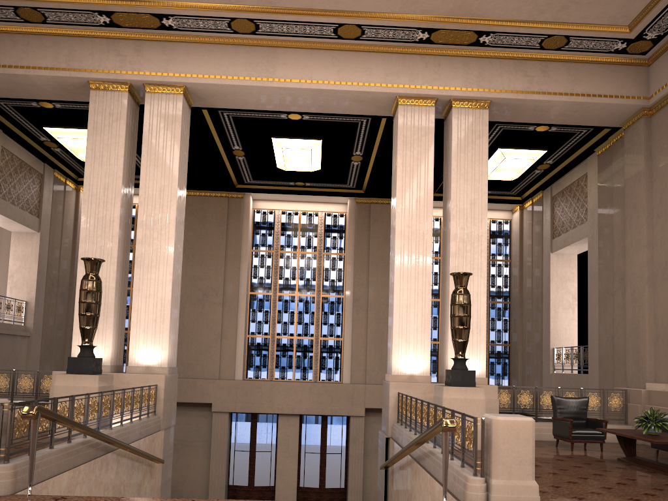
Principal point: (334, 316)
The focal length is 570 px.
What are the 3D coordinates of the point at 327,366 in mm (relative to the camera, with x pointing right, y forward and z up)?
(-212, 17789, -1562)

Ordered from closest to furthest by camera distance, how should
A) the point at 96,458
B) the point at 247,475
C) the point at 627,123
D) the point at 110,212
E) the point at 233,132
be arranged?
the point at 96,458 → the point at 110,212 → the point at 627,123 → the point at 233,132 → the point at 247,475

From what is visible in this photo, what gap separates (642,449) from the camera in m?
9.53

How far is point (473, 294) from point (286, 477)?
29.0ft

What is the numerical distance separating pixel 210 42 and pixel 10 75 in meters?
3.71

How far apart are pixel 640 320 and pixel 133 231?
46.7 ft

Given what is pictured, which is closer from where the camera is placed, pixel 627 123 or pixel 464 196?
pixel 464 196

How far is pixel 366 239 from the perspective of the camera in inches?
690

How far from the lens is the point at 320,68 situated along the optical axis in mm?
10741

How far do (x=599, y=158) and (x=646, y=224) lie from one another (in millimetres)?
2885

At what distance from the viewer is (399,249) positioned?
1068cm

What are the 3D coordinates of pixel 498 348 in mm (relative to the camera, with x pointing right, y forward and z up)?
(5167, 18028, -1010)

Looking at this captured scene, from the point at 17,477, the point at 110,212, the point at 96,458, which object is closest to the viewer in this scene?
the point at 17,477

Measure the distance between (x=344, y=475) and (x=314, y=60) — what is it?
1149 cm

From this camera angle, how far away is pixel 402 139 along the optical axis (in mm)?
10859

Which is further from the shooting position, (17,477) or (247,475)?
(247,475)

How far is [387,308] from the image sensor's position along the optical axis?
17.3m

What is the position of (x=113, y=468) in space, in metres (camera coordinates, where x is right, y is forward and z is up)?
(-2.91, 7.61, -2.01)

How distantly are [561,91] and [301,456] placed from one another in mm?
11745

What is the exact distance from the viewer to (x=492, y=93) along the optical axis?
10820 mm

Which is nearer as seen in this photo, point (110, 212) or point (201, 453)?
point (110, 212)

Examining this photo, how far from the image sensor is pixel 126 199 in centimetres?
1090

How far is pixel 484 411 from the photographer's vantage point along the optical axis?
29.1 feet
